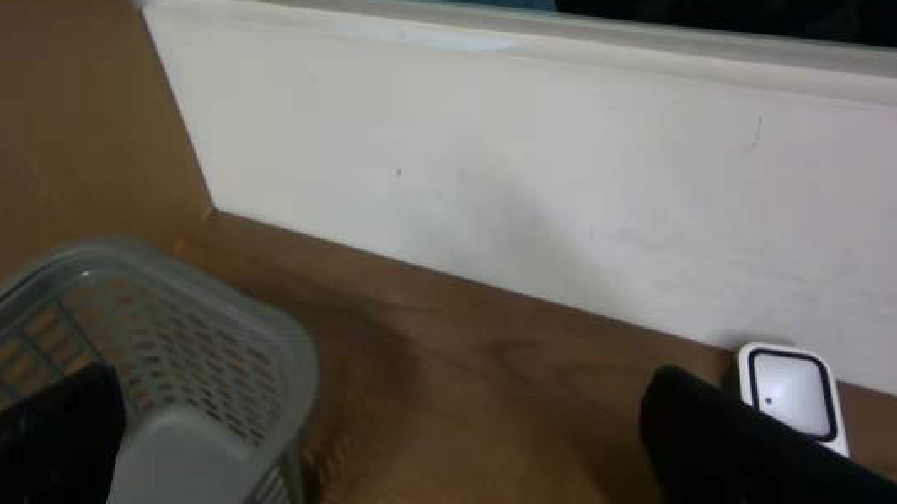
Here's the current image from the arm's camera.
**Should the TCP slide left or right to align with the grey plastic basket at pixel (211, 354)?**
Hmm, left.

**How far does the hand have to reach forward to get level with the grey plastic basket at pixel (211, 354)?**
12.6 in.

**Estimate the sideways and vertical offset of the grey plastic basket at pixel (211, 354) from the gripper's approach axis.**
It's 6.1 in left and 10.9 in down.

